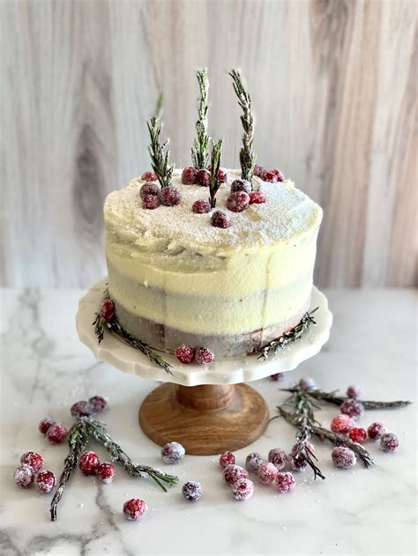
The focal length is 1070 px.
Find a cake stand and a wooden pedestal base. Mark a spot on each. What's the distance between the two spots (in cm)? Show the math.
Cake stand: at (200, 388), depth ≈ 92.1 cm
Wooden pedestal base: at (204, 417), depth ≈ 92.6 cm
Difference across the image ≈ 2.6 cm
Depth difference = 92.6 − 92.1 = 0.5 cm
Total distance = √(difference across the image² + depth difference²) = √(2.6² + 0.5²) = 2.6 cm
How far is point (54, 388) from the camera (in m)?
0.992
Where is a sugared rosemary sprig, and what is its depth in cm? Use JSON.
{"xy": [247, 127], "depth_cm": 85.4}
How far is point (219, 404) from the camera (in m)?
0.931
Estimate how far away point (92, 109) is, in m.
1.096
